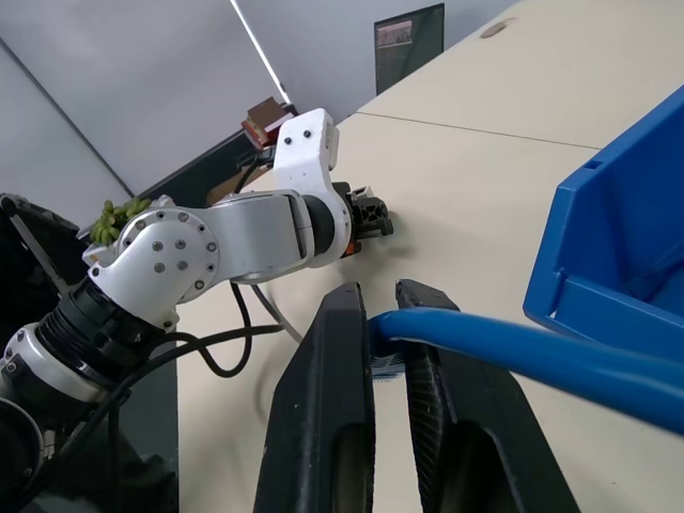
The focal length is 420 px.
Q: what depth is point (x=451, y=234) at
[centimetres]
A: 32.5 cm.
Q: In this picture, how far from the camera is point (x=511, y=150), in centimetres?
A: 37.4 cm.
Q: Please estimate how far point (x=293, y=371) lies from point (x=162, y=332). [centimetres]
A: 20.7 cm.
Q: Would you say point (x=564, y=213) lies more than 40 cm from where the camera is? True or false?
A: False.
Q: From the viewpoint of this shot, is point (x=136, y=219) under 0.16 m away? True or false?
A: False.
